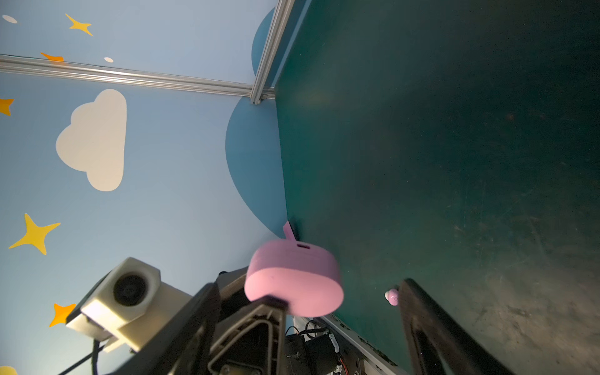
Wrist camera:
Nearer to camera: point column 458, row 180, or point column 111, row 309? point column 111, row 309
What's the distance between point column 228, row 180 and point column 458, row 180, in inches? about 27.4 inches
How much farther than point column 408, row 208 is point column 71, row 350 from the camera, in inches? about 9.5 inches
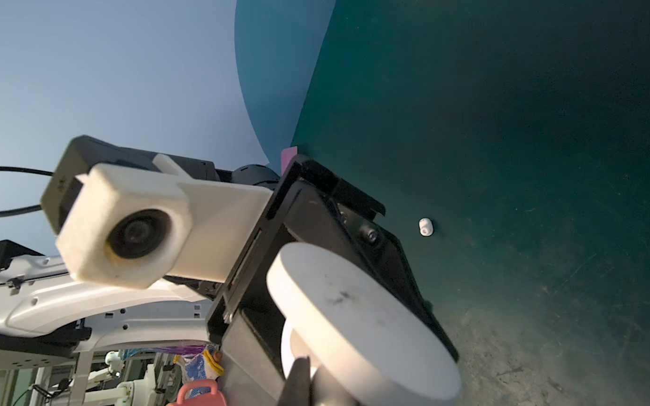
Nearer to camera: point column 27, row 256, or point column 16, row 155? point column 27, row 256
What's the distance between point column 454, row 103 and point column 201, row 53, in inches? about 20.6 inches
How much farther than point column 427, row 366 is point column 299, row 248 from the camera, in inches? about 0.9 inches
